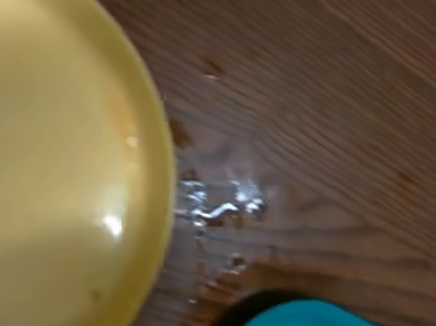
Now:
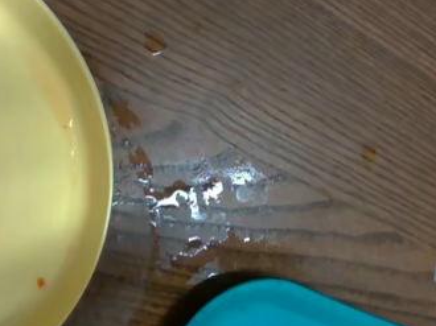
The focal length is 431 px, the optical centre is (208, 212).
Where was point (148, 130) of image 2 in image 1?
[200, 150]
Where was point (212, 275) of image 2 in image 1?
[252, 293]
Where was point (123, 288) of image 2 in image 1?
[168, 301]
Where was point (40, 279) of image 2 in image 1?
[94, 291]
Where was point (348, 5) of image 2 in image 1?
[392, 39]
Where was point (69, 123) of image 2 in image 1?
[131, 141]
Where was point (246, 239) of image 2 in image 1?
[286, 260]
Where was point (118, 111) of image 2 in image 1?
[174, 130]
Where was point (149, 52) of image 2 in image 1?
[206, 76]
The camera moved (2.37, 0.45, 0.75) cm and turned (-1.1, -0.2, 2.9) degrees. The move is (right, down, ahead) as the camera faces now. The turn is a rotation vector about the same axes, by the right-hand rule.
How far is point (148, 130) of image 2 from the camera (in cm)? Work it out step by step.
Match in image 1: (200, 150)
Lens distortion: small
Corrected for the turn = (200, 150) rotated by (1.1, 0.2, -2.9) degrees = (198, 142)
Parallax in x = 198 - 148 = 50 px
Pixels from centre = 198 - 208 = -10 px
Depth = (focal length × move right - pixels from centre × move ahead) / parallax = (431 × 2.37 - (-10) × 0.75) / 50 = (1021.47 - (-7.5)) / 50 = 1028.97 / 50 = 20.6 cm
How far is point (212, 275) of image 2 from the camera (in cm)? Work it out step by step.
Match in image 1: (252, 293)
Lens distortion: small
Corrected for the turn = (252, 293) rotated by (1.1, 0.2, -2.9) degrees = (257, 282)
Parallax in x = 257 - 212 = 45 px
Pixels from centre = 257 - 208 = 49 px
Depth = (focal length × move right - pixels from centre × move ahead) / parallax = (431 × 2.37 - 49 × 0.75) / 45 = (1021.47 - 36.75) / 45 = 984.72 / 45 = 21.9 cm
